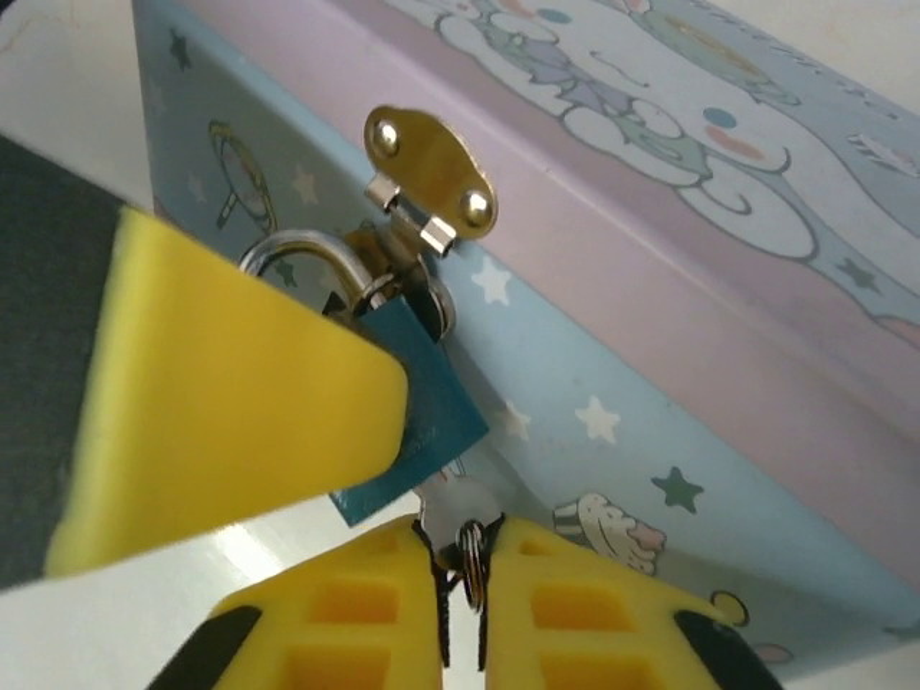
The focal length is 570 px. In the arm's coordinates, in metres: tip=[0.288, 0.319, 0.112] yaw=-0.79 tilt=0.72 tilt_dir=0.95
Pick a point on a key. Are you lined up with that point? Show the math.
Key: pixel (460, 513)
Going straight down, the gripper lands at: (506, 514)
Error right in the image: about 0.001 m
Error up in the image: about 0.006 m
Image right, in the arm's axes = (cos(yaw), sin(yaw)) = (cos(-0.79), sin(-0.79)) = (0.704, -0.710)
Image up, in the arm's axes = (-sin(yaw), cos(yaw)) = (0.710, 0.704)
Move = error right * image right + error up * image up = 0.001 * (0.704, -0.710) + 0.006 * (0.710, 0.704) = (0.005, 0.004) m
New position = tip + move = (0.288, 0.319) + (0.005, 0.004) = (0.293, 0.323) m
Distance to move = sqrt(0.005^2 + 0.004^2) = 0.006 m
Lined up (within 0.02 m)? 0.006 < 0.02, so yes
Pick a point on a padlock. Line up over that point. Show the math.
Padlock: pixel (420, 410)
Going straight down, the gripper lands at: (506, 514)
Error right in the image: about -0.004 m
Error up in the image: about 0.020 m
Image right, in the arm's axes = (cos(yaw), sin(yaw)) = (cos(-0.79), sin(-0.79)) = (0.704, -0.710)
Image up, in the arm's axes = (-sin(yaw), cos(yaw)) = (0.710, 0.704)
Move = error right * image right + error up * image up = -0.004 * (0.704, -0.710) + 0.020 * (0.710, 0.704) = (0.011, 0.017) m
New position = tip + move = (0.288, 0.319) + (0.011, 0.017) = (0.299, 0.336) m
Distance to move = sqrt(0.011^2 + 0.017^2) = 0.02025 m
Lined up already (within 0.02 m)? 0.02025 >= 0.02, so no
